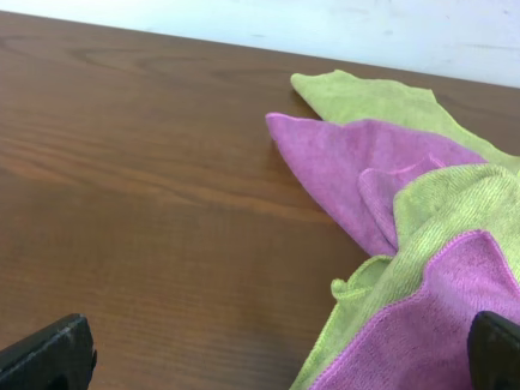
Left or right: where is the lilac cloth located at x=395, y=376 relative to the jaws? From what I can see, right.
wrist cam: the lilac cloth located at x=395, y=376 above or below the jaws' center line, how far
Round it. Nudge it 9 centimeters down.
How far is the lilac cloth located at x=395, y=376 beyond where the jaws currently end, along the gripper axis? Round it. That'd be 7 centimeters.
